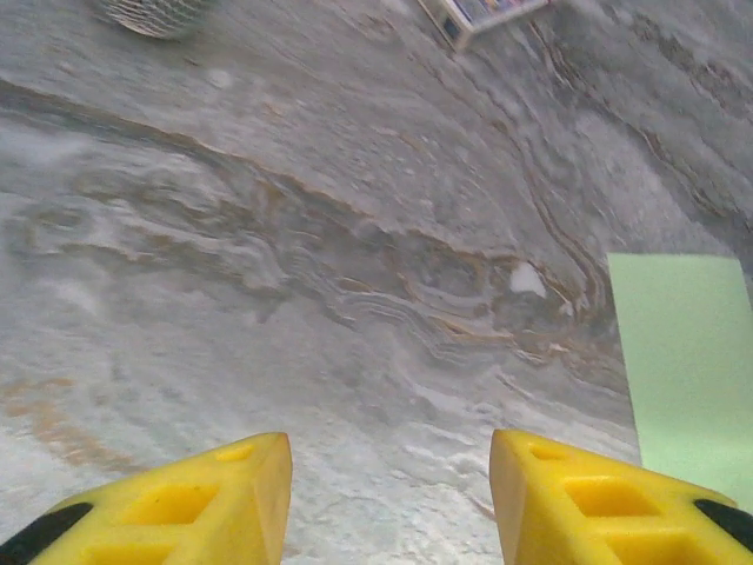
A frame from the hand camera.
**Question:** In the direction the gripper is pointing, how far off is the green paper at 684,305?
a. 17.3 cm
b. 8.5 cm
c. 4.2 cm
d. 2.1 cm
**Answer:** a.

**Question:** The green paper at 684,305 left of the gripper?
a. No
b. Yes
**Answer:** a.

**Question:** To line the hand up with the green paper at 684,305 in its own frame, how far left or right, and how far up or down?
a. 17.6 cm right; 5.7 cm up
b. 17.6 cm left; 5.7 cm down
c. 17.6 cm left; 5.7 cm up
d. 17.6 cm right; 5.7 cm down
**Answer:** d.

